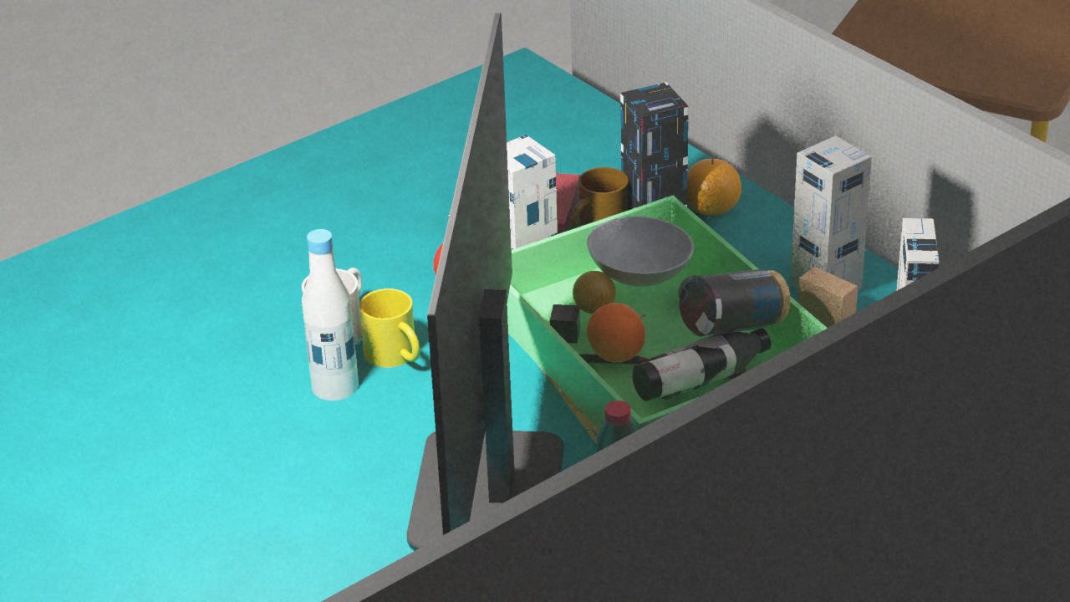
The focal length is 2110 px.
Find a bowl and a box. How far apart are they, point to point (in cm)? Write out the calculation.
Bowl: at (639, 250), depth ≈ 282.6 cm
Box: at (654, 144), depth ≈ 286.1 cm
Offset in the image plane ≈ 14.6 cm
Depth offset = 286.1 - 282.6 = 3.5 cm
Total distance = √(offset in the image plane² + depth offset²) = √(14.6² + 3.5²) = 15.0 cm
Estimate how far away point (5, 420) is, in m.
2.659
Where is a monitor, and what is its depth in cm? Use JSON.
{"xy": [476, 339], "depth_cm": 232.5}
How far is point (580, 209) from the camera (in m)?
2.899
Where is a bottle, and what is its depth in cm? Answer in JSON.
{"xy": [681, 370], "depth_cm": 256.3}
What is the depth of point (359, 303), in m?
2.714
